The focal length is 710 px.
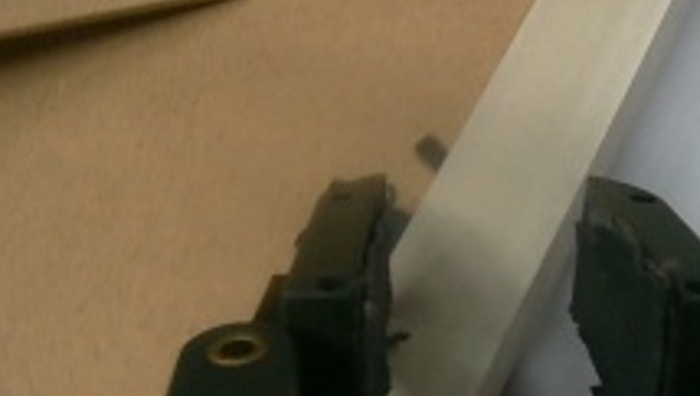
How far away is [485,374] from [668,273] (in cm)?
2.9

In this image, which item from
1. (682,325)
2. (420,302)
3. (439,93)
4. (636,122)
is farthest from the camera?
(636,122)

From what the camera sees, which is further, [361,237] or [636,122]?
[636,122]

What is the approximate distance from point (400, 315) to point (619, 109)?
0.044m

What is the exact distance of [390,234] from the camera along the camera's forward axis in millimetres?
108

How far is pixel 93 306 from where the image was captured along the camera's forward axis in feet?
0.393

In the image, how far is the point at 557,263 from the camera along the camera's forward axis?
0.322ft

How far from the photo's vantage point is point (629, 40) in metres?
0.106

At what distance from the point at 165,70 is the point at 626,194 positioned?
0.316ft

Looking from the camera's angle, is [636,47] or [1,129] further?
[1,129]

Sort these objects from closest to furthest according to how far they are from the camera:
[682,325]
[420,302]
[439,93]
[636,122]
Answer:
[682,325], [420,302], [439,93], [636,122]

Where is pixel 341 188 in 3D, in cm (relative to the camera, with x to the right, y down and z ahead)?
(-0.1, -0.1, 9.9)

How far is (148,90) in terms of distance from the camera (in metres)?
0.147

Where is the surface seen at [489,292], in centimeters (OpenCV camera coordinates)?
(1.9, 1.3, 9.4)

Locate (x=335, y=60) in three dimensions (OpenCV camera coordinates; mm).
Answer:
(-2, -26, 134)

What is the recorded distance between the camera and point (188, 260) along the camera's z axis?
0.391 ft

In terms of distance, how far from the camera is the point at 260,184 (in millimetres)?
125

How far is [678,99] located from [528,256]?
7.7 cm

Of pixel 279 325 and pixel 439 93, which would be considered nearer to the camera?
pixel 279 325

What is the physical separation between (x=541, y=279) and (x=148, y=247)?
0.218 feet

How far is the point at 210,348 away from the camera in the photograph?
71mm

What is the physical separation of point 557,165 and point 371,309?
0.124 ft

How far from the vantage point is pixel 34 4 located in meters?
0.145
